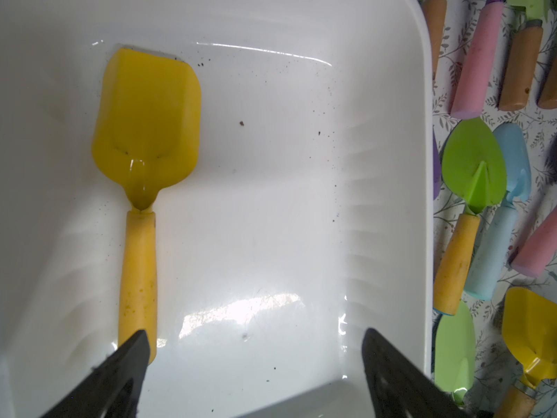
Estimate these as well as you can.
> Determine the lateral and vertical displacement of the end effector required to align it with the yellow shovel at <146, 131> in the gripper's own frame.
Go 64 millimeters left and 63 millimeters up.
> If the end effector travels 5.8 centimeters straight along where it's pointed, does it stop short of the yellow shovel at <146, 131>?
Yes.
